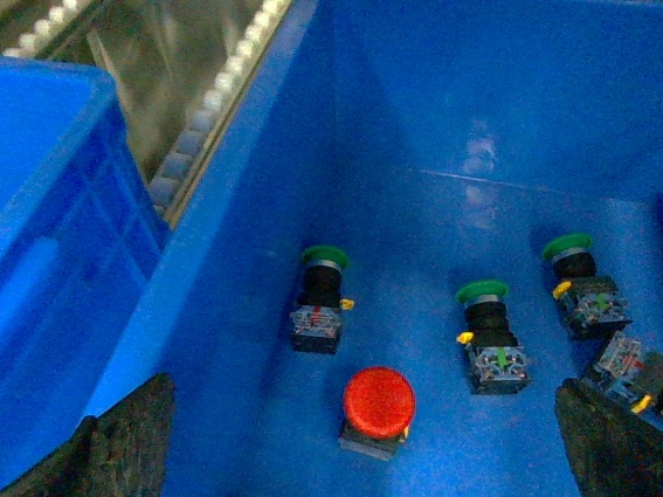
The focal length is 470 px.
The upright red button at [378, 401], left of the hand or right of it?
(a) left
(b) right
(b)
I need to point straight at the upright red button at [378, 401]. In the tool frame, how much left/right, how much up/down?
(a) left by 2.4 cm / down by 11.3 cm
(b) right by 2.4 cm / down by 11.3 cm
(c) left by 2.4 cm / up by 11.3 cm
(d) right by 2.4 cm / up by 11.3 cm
(b)
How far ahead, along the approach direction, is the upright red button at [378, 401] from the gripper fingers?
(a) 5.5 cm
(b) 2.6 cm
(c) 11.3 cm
(c)
